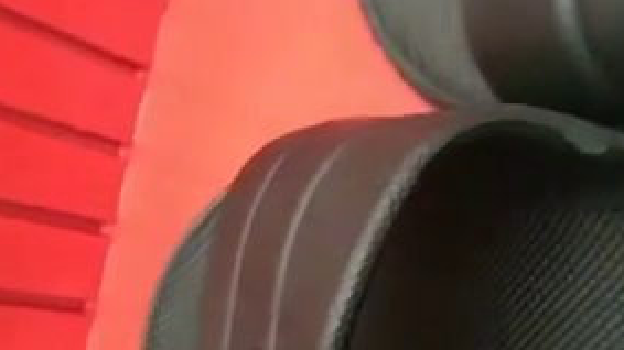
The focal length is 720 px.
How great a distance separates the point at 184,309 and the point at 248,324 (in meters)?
0.07

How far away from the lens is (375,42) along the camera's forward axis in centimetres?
22.0

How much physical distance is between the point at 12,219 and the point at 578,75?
195mm

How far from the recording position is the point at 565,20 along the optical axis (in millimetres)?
145

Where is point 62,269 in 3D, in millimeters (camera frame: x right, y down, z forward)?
(-97, 36, 266)

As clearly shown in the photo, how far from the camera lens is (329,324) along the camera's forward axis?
9.0cm

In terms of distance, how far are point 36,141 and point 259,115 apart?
0.08m

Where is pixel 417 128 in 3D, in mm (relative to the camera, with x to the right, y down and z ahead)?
(15, -6, 107)

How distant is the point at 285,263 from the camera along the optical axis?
0.361 feet

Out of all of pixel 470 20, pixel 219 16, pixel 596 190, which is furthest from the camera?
pixel 219 16

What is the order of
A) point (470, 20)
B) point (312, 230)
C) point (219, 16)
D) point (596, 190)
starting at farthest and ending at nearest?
point (219, 16) → point (470, 20) → point (596, 190) → point (312, 230)

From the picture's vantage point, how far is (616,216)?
0.14 meters

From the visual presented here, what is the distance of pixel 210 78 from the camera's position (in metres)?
0.27

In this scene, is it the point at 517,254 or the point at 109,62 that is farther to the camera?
the point at 109,62

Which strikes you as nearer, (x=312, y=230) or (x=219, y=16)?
(x=312, y=230)

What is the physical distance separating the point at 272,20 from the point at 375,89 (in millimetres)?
54

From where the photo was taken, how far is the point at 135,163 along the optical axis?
283mm

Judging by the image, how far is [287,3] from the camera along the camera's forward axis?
0.25m

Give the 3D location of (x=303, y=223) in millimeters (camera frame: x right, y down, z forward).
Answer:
(-2, 8, 111)

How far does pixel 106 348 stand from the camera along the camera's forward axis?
26.8cm

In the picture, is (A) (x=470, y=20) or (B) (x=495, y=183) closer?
(B) (x=495, y=183)

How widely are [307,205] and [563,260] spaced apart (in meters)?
0.06

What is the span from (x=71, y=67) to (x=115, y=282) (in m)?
0.08
